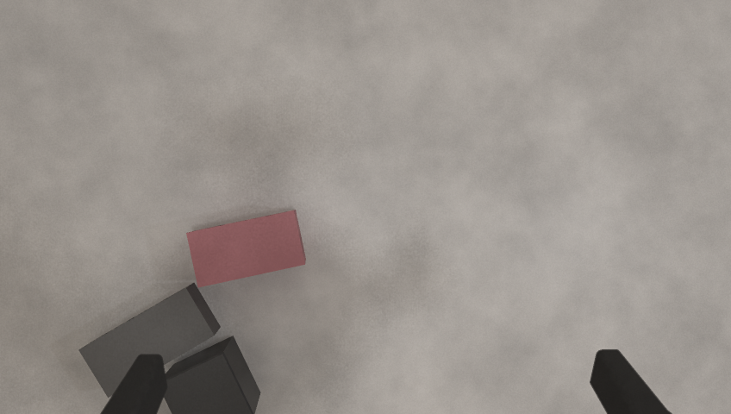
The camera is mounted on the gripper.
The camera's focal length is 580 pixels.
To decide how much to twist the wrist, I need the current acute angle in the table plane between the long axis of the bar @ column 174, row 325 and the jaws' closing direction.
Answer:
30 deg
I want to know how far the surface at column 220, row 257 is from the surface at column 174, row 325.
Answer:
51 millimeters
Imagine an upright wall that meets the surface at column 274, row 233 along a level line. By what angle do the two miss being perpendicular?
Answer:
0 deg
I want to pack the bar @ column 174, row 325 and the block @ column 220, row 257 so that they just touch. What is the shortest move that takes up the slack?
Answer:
8 millimeters
